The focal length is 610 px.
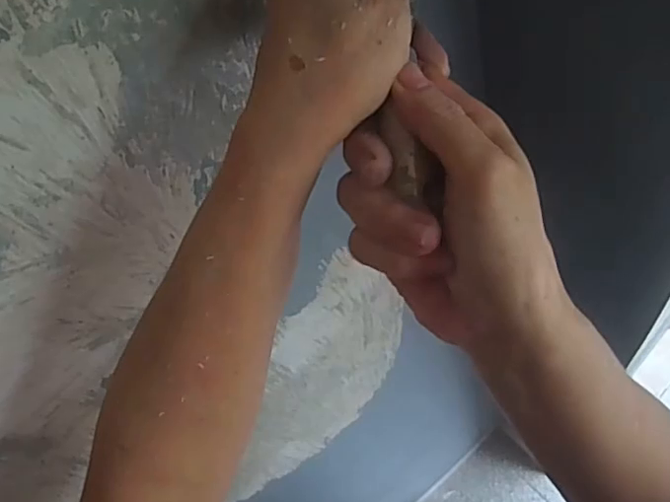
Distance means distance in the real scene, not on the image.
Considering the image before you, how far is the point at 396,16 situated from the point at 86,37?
0.12 metres

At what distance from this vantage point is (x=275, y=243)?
0.23 meters

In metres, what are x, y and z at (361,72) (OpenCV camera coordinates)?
(0.010, -0.064, 0.211)

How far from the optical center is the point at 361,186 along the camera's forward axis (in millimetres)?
225

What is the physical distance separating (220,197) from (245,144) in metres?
0.02

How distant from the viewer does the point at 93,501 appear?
0.26 m

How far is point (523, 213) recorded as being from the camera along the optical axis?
0.671 feet

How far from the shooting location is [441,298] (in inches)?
9.20

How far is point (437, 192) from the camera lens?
0.22 meters

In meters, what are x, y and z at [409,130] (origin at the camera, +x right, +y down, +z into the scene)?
(0.028, -0.044, 0.222)

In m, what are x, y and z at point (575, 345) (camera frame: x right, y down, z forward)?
(0.096, 0.039, 0.225)

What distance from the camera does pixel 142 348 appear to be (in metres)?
0.25

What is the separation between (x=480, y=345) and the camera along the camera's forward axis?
0.23 meters

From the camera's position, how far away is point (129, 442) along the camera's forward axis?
24.9 centimetres

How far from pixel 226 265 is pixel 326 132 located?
63mm
